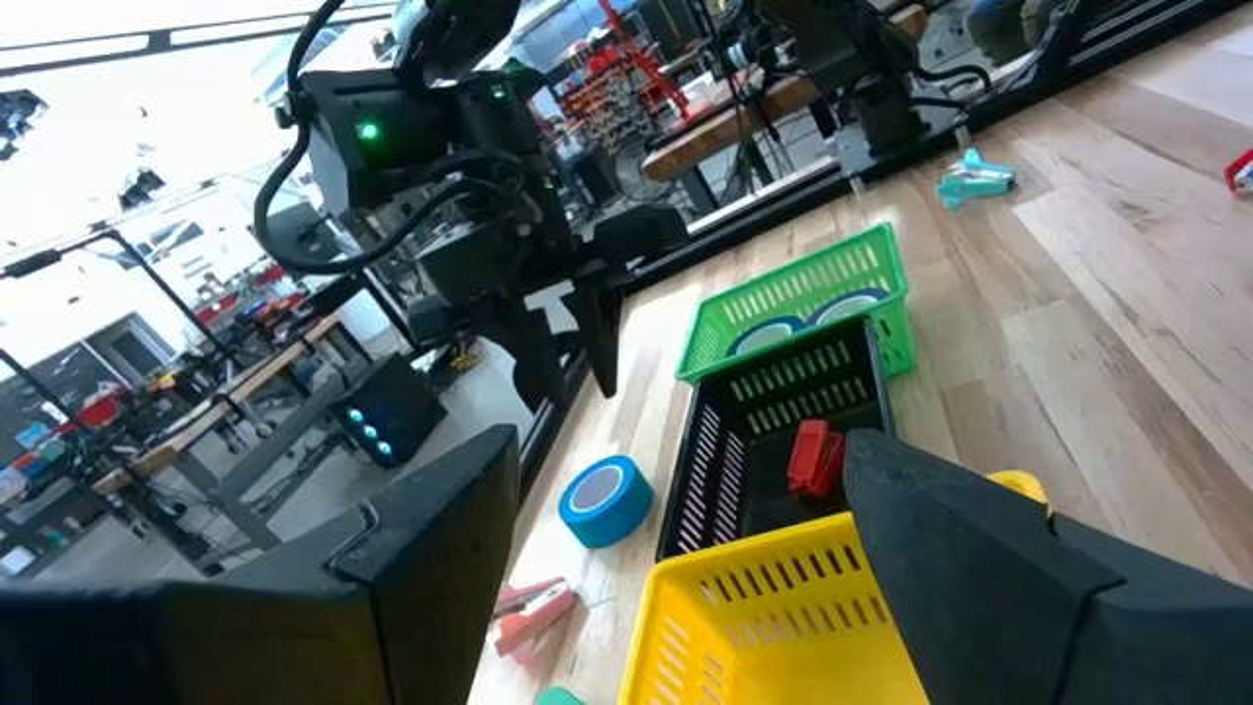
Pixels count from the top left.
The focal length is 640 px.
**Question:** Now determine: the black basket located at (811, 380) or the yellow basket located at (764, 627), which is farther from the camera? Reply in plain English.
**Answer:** It would be the black basket.

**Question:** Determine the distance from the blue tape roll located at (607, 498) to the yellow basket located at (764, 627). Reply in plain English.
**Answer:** Just about 15.6 centimeters.

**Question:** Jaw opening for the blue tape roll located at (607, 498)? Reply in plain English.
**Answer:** The blue tape roll located at (607, 498): about 5.8 centimeters.

